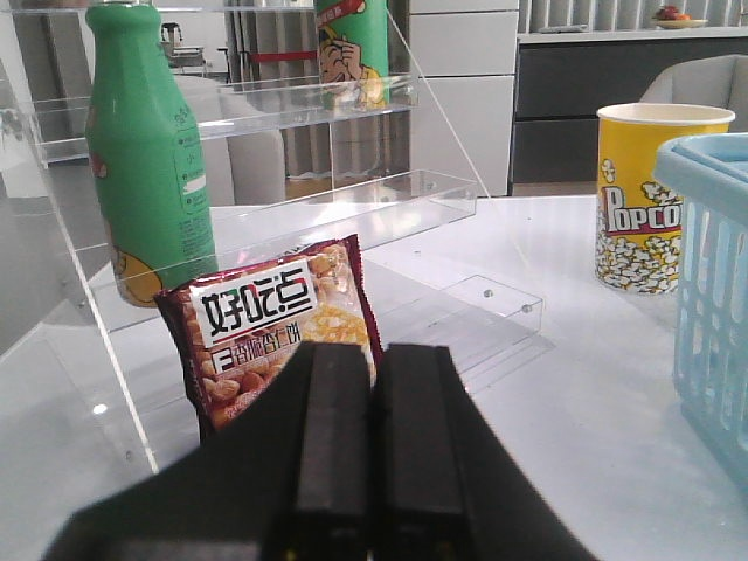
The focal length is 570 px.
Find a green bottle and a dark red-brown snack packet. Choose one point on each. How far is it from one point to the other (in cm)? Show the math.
Green bottle: at (146, 153), depth ~ 33.7 cm
Dark red-brown snack packet: at (275, 320), depth ~ 36.3 cm
Offset across the image ~ 12.3 cm
Depth offset = 36.3 - 33.7 = 2.6 cm
Straight-line distance = sqrt(offset across the image**2 + depth offset**2) = sqrt(12.3**2 + 2.6**2) = 12.6 cm
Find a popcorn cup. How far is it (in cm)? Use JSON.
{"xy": [642, 193], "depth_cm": 54.6}
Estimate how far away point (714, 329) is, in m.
0.349
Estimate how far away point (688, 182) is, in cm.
32.5
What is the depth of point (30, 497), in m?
0.357
